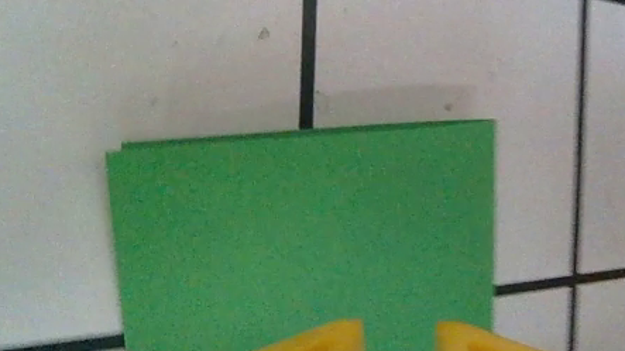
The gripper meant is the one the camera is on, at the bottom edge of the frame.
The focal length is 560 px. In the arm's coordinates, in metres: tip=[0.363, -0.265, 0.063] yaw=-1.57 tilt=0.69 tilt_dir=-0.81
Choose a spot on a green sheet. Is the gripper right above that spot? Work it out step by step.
Green sheet: pixel (261, 238)
Going straight down, the gripper lands at: (283, 276)
Offset right in the picture ≈ -0.006 m
Offset up in the picture ≈ 0.010 m
Picture right, in the arm's axes = (cos(yaw), sin(yaw)) = (cos(-1.57), sin(-1.57)) = (0.001, -1.000)
Picture up, in the arm's axes = (-sin(yaw), cos(yaw)) = (1.000, 0.001)
Move = offset right * picture right + offset up * picture up = -0.006 * (0.001, -1.000) + 0.010 * (1.000, 0.001) = (0.010, 0.006) m
New position = tip + move = (0.363, -0.265) + (0.010, 0.006) = (0.373, -0.259) m
Length of the move = sqrt(0.010^2 + 0.006^2) = 0.012 m
Lined up (within 0.02 m)? 0.012 < 0.02, so yes
